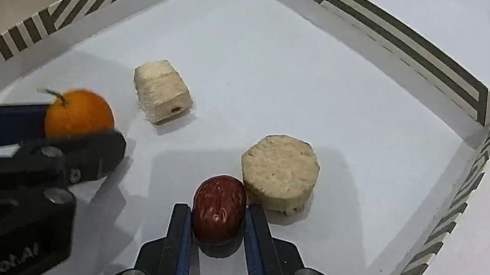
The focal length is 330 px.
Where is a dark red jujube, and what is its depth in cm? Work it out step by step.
Location: (218, 209)
Opposite edges: (213, 243), (223, 175)
Span in pixels = √((223 − 213)² + (243 − 175)²) = 69 px
Actual span ≈ 2.6 cm
Depth = focal length × actual span ÷ span in pixels = 330 × 2.6 ÷ 69 = 12.4 cm
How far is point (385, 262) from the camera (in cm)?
11.4
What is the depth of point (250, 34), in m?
0.198
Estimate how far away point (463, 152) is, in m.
0.138
